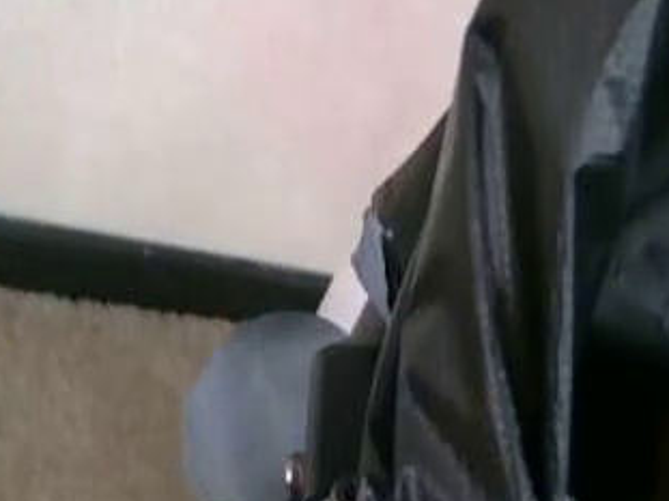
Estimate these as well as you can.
Between the spot at pixel (29,134) and the spot at pixel (196,69), how far is it? I need it in centimeters. Just the number.
Answer: 10.6
whether the spot at pixel (289,33) is farther from the viewer than the spot at pixel (285,188)
Yes or no?
Answer: no
If you measured from the camera, would the spot at pixel (108,433) or the spot at pixel (74,63) be closer?
Answer: spot at pixel (74,63)
Tell me the distance from the viewpoint to the spot at pixel (48,127). I need it in centimeters. Just the number.
Answer: 43.1
From this vantage point, how far off is the spot at pixel (29,134)? I need it in centimeters. Just the number.
Answer: 43.1
